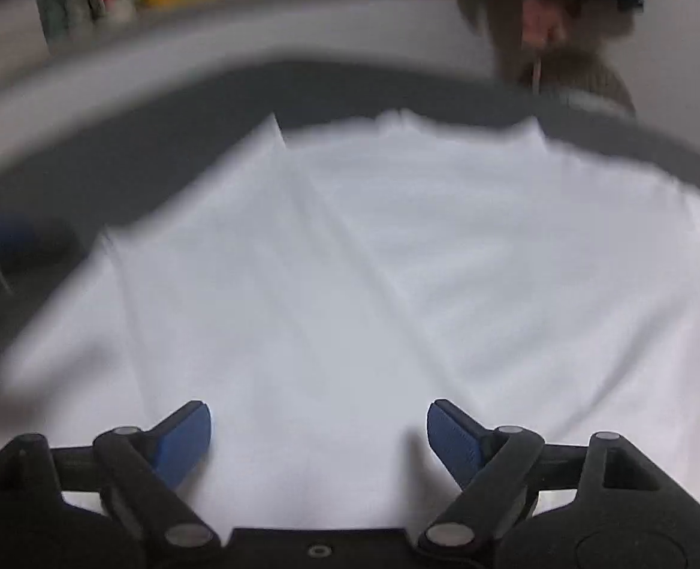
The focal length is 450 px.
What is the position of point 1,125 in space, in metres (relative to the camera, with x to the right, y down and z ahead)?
(-0.563, -0.273, 0.534)

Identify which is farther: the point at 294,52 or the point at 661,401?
the point at 294,52

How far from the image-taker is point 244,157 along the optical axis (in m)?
0.398

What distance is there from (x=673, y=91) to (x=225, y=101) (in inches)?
56.42

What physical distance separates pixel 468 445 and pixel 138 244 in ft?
0.935

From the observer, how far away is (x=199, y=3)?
26.82 inches

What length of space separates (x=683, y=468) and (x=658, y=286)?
123 mm

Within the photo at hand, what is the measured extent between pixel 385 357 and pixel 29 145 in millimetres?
726

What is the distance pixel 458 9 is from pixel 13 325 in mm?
1448

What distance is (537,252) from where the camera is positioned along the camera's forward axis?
264 mm

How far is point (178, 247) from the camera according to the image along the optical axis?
29.8 cm

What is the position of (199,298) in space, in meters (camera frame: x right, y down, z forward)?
(-0.089, 0.008, 0.255)

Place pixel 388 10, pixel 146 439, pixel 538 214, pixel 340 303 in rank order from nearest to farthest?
pixel 146 439
pixel 340 303
pixel 538 214
pixel 388 10

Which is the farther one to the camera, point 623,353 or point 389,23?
point 389,23

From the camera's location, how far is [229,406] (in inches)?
7.76

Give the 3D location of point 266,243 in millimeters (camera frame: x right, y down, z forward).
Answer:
(-55, -28, 292)

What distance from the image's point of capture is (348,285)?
0.254 m

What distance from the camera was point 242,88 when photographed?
61.9cm

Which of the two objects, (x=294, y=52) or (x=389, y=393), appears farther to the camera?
(x=294, y=52)

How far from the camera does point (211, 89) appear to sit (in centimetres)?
64.3

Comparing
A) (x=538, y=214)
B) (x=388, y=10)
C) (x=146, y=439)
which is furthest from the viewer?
(x=388, y=10)

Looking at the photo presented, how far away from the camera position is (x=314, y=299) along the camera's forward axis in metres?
0.248

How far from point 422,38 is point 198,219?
1123 mm
